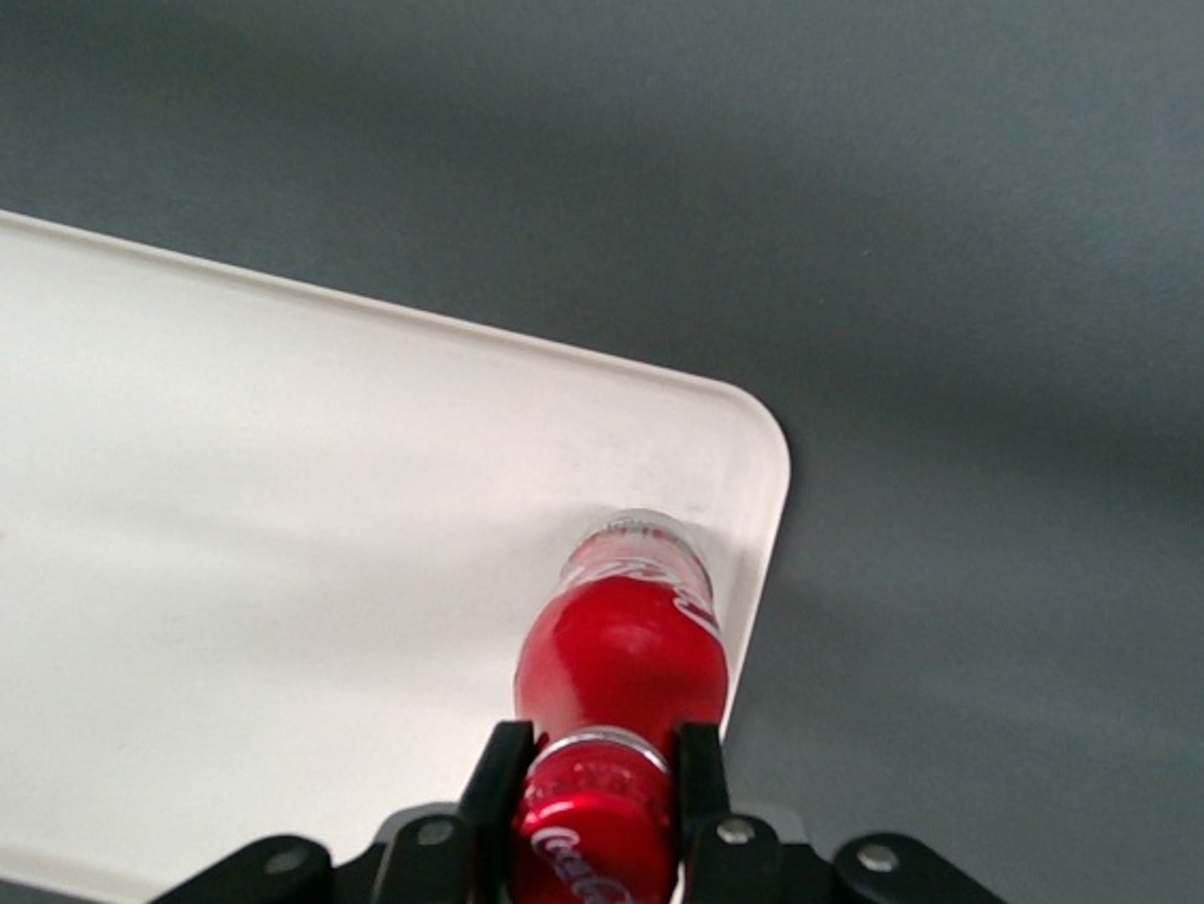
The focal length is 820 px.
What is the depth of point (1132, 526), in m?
0.327
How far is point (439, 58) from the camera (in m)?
0.315
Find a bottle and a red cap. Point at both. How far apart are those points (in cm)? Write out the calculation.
Bottle: at (624, 656), depth ≈ 17.3 cm
Red cap: at (596, 860), depth ≈ 11.9 cm
Difference in the image plane ≈ 1.9 cm
Depth difference = 17.3 − 11.9 = 5.4 cm
Total distance = √(difference in the image plane² + depth difference²) = √(1.9² + 5.4²) = 5.7 cm
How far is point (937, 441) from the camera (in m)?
0.325
